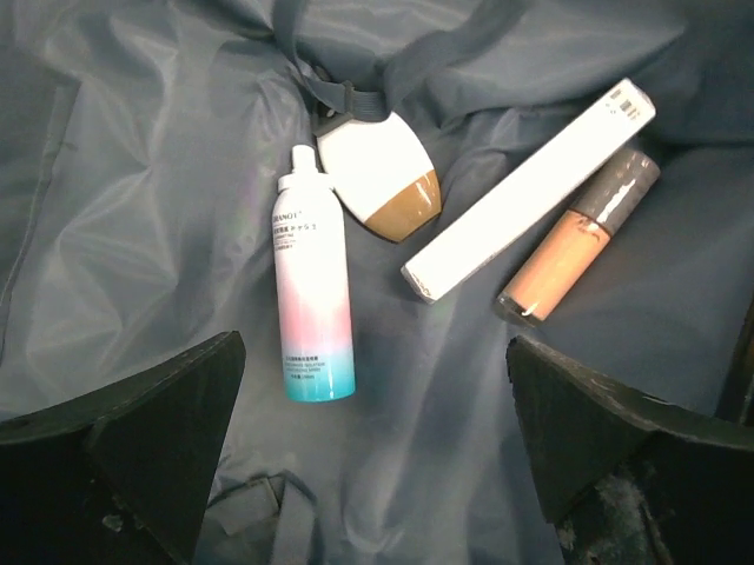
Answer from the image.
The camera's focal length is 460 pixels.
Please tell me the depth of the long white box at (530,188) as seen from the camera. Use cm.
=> I'd estimate 24.9 centimeters.
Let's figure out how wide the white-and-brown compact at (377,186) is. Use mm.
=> It's about 62 millimeters across.
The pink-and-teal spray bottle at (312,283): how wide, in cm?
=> 4.3 centimeters
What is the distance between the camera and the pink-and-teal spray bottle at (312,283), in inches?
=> Around 10.7 inches.
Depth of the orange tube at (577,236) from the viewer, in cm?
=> Roughly 27.1 centimeters from the viewpoint.
